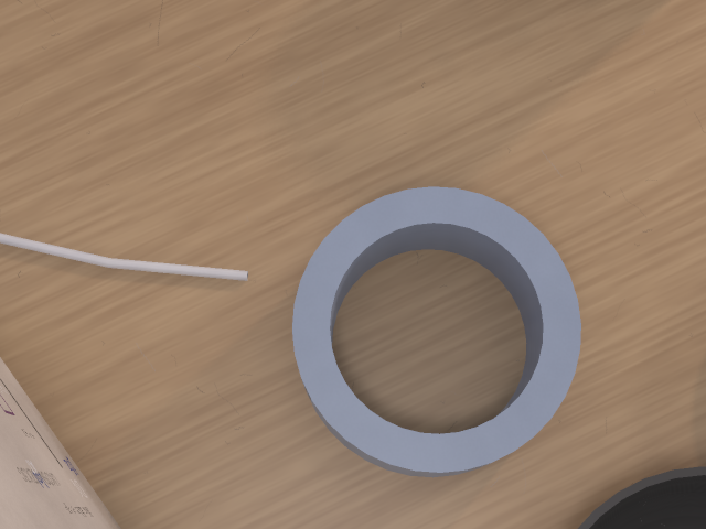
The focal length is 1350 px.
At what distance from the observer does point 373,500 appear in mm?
518

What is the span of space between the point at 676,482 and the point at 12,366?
0.255 metres

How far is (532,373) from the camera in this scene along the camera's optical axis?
0.484 metres

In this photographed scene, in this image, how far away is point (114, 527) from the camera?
502mm

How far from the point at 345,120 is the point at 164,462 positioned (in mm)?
154

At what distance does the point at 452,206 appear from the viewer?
49.0cm

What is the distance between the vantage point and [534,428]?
0.475 m

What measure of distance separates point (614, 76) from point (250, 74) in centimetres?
14.8

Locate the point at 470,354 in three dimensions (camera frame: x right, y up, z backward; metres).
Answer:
(0.046, -0.035, -0.528)

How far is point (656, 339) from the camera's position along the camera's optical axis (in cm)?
52.9

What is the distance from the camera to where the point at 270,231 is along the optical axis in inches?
21.17

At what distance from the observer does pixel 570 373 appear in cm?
47.9

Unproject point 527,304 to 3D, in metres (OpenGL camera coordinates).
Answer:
(0.066, -0.015, -0.509)

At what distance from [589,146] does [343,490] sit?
0.169 m

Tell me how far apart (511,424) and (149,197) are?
173 mm

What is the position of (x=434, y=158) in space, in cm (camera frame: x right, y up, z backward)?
(3.3, 4.3, -54.3)

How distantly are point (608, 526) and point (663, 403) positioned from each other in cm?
5.9

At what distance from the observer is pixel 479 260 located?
1.739ft
